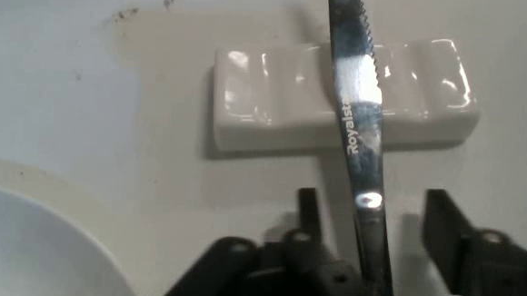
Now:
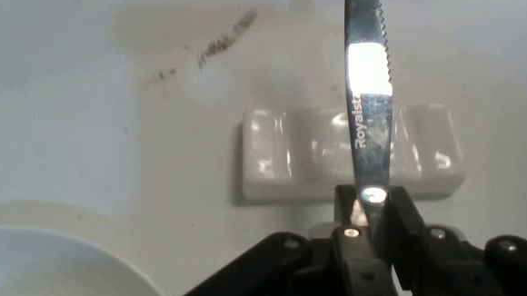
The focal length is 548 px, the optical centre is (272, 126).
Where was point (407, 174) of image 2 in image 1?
[409, 116]
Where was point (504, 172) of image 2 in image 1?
[522, 115]
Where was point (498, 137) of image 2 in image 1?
[513, 77]
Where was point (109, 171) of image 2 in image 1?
[59, 123]
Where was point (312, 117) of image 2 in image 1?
[296, 54]
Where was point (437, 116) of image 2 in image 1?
[443, 51]
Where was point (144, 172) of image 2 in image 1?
[100, 124]
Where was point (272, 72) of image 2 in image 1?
[250, 10]
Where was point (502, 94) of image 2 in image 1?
[516, 30]
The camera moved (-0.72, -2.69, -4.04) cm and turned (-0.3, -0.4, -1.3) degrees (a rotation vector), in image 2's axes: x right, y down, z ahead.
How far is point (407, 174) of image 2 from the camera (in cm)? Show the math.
Same point in image 1: (409, 116)
Lens distortion: small
Corrected for the turn = (409, 116) rotated by (0.3, 0.4, 1.3) degrees = (413, 116)
Disparity in y = 116 - 174 = -58 px
Pixels from centre = 116 - 126 = -10 px
Depth = (focal length × move down - pixels from centre × move ahead) / disparity = (548 × (-2.69) - (-10) × (-4.04)) / (-58) = (-1474.12 - 40.4) / (-58) = -1514.52 / (-58) = 26.1 cm
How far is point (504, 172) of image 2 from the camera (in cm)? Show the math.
Same point in image 1: (522, 115)
Lens distortion: small
Corrected for the turn = (522, 115) rotated by (0.3, 0.4, 1.3) degrees = (527, 118)
Disparity in y = 118 - 172 = -54 px
Pixels from centre = 118 - 126 = -8 px
Depth = (focal length × move down - pixels from centre × move ahead) / disparity = (548 × (-2.69) - (-8) × (-4.04)) / (-54) = (-1474.12 - 32.32) / (-54) = -1506.44 / (-54) = 27.9 cm
